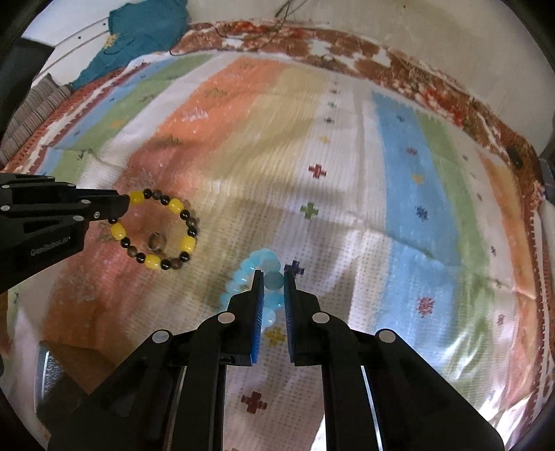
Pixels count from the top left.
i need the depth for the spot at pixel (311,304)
approx. 91 millimeters
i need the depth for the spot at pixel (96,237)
approx. 165 millimeters
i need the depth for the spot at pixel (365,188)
approx. 220 millimeters
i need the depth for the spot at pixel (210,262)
approx. 171 millimeters
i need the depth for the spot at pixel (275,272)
approx. 123 millimeters
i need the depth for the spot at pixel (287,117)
approx. 272 millimeters
